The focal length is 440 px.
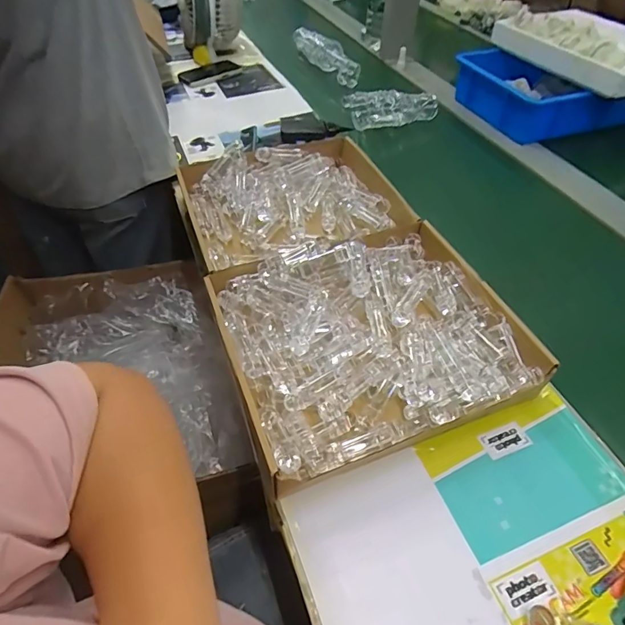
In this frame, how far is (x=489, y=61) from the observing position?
1.012 m

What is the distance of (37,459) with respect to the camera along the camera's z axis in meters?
0.244

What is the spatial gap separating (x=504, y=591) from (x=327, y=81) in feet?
4.211

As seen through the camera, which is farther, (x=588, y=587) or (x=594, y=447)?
(x=594, y=447)

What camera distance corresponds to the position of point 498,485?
0.433 meters

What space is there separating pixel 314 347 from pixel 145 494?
10.07 inches

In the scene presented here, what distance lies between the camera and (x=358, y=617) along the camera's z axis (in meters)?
0.365

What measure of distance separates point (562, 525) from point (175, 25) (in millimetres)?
1614

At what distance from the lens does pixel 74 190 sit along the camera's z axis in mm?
790

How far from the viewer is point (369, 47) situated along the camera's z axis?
1.307 m

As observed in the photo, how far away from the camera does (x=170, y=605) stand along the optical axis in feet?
0.802

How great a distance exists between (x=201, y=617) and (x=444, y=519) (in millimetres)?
252

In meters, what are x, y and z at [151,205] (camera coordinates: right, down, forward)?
(-0.292, -0.195, 0.807)

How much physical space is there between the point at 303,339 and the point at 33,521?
11.57 inches

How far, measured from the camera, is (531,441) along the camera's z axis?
462 millimetres

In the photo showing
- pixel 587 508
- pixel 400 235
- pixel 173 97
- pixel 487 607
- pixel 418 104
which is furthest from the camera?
pixel 173 97

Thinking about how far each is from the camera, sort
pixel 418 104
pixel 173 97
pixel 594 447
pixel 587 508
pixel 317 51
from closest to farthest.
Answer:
pixel 587 508
pixel 594 447
pixel 418 104
pixel 173 97
pixel 317 51

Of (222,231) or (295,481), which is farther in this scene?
(222,231)

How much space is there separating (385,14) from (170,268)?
37.40 inches

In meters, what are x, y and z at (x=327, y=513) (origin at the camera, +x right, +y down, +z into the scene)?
(0.014, 0.189, 0.417)

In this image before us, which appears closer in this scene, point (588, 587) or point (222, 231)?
point (588, 587)

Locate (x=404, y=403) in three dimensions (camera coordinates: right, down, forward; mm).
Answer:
(98, 97, 474)

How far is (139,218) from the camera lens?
82.8 cm
